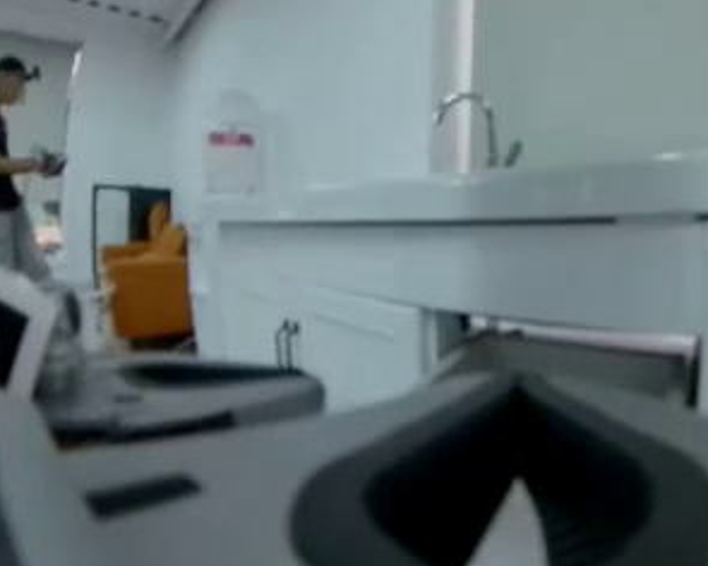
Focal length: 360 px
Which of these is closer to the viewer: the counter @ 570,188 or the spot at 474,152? Going with the counter @ 570,188.
